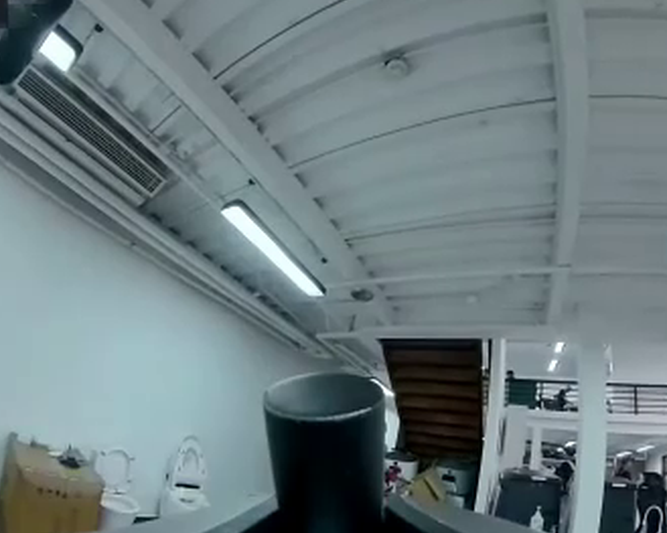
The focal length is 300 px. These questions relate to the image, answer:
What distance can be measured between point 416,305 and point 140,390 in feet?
9.72

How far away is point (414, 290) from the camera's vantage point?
3.08 meters

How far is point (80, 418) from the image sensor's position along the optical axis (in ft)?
6.33

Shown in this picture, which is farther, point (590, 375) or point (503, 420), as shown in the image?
point (503, 420)

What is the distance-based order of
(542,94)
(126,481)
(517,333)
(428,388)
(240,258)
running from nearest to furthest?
(542,94) < (126,481) < (517,333) < (240,258) < (428,388)

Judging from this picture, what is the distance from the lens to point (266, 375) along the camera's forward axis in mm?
3870

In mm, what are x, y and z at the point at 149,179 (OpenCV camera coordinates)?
(-1349, -701, 2157)

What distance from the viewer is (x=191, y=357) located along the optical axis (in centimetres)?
300.7

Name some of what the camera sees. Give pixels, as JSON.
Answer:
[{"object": "dark handle", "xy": [325, 491]}]

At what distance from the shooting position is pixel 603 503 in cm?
159.0

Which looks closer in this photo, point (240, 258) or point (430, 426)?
point (240, 258)

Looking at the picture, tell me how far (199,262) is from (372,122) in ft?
6.51

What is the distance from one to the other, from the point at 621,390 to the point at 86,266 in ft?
35.14

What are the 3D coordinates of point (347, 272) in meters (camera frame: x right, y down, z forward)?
(0.124, 0.050, 2.742)

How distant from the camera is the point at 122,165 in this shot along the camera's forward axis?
6.651ft

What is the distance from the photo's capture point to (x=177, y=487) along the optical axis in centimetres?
230.4

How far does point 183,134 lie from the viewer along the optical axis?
2.04m

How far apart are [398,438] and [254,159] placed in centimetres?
460.5
